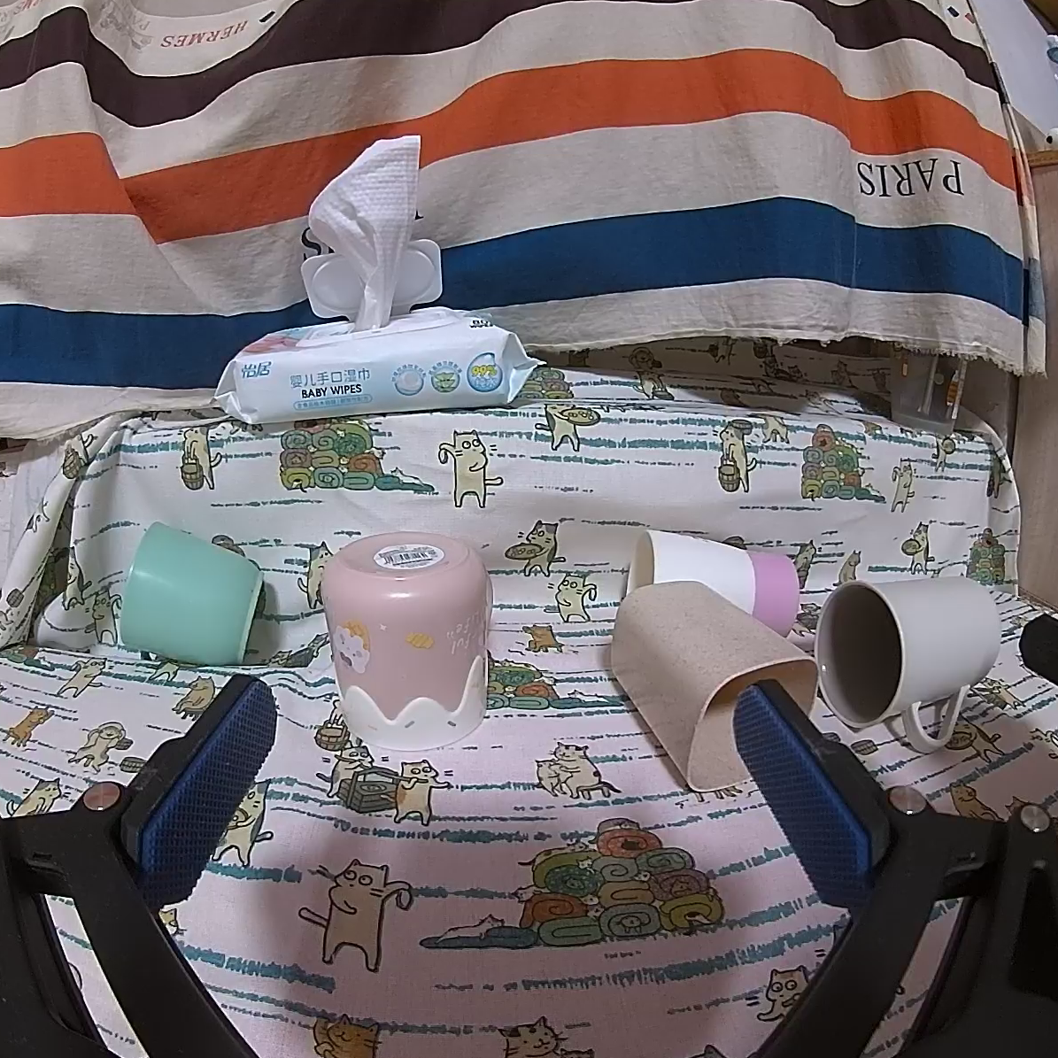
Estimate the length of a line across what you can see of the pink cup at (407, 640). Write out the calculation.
Real size ≈ 7.4 cm
Endpoints: (332, 640), (484, 640)
Size in the image = 484 − 332 = 152 px
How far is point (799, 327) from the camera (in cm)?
34.2
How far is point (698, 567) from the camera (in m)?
0.32
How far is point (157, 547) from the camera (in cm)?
30.8
